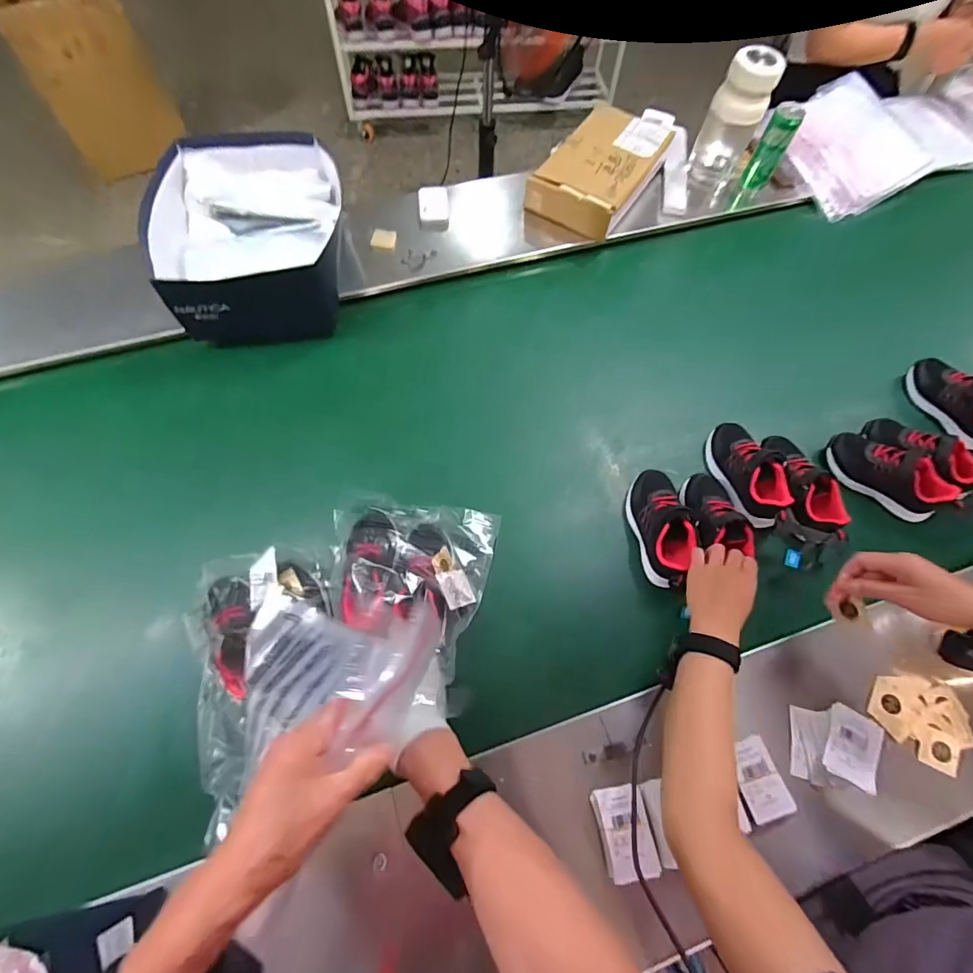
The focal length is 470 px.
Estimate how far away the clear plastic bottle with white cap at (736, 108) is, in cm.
93.4
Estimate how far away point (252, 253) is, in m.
0.780
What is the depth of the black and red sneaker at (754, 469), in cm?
73.6
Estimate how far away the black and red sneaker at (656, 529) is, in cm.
69.1
